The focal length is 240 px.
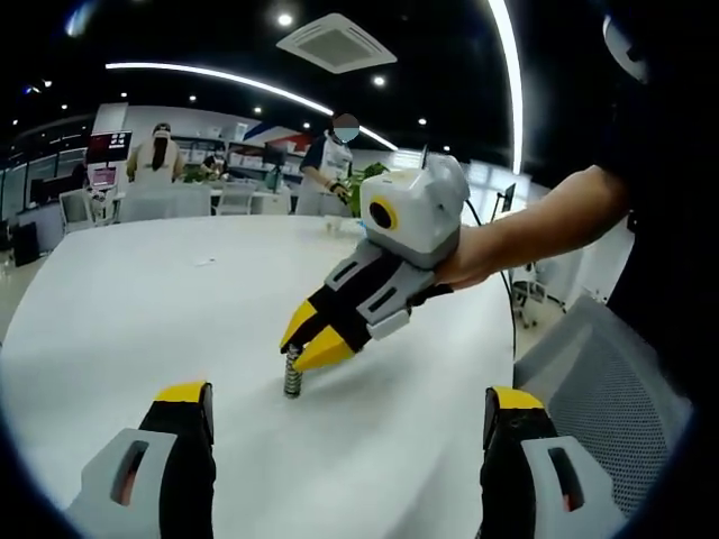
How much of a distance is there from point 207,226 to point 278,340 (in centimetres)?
70.0

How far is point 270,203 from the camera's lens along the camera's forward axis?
9.082 ft

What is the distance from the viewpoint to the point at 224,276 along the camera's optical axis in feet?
1.308

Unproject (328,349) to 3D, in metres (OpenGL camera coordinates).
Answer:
(-0.021, -0.054, -0.172)

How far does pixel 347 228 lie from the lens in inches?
47.50

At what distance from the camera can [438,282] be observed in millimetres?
196

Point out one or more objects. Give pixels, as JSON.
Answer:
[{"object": "white tabletop", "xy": [135, 302]}]

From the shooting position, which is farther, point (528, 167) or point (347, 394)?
point (528, 167)

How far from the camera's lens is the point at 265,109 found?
12.568ft

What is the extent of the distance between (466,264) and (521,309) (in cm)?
395.6

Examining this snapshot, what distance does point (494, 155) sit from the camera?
3746mm

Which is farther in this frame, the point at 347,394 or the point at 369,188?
the point at 347,394

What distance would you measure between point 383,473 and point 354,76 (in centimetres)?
420.0

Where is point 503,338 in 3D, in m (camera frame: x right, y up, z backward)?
(0.286, -0.118, -0.387)

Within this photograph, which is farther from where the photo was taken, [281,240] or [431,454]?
[281,240]

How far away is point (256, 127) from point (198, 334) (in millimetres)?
5288

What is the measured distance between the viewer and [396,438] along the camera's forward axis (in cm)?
17.2

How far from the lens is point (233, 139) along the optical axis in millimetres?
3634
